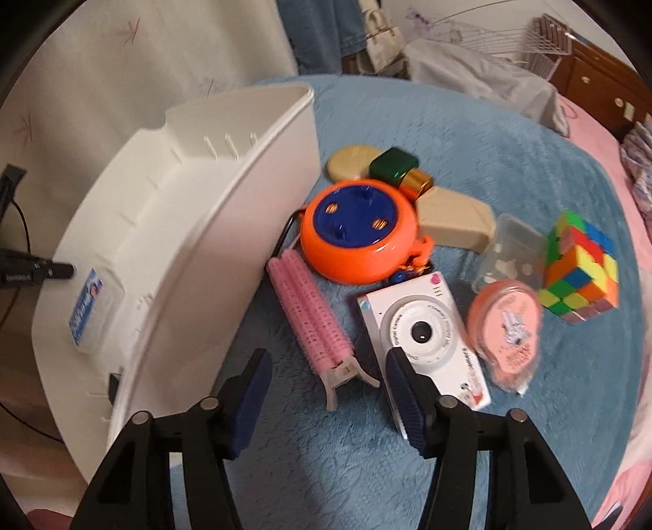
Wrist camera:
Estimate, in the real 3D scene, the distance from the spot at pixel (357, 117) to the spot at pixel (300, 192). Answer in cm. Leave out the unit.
15.1

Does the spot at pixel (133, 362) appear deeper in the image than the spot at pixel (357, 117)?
No

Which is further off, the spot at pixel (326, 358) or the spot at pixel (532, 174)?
spot at pixel (532, 174)

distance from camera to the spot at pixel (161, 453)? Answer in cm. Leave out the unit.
5.5

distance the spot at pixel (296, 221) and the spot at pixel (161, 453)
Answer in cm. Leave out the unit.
17.1

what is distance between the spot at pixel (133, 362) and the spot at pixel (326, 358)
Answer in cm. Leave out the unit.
9.9

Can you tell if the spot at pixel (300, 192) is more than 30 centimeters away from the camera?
No

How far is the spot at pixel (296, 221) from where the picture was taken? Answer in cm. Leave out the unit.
18.7

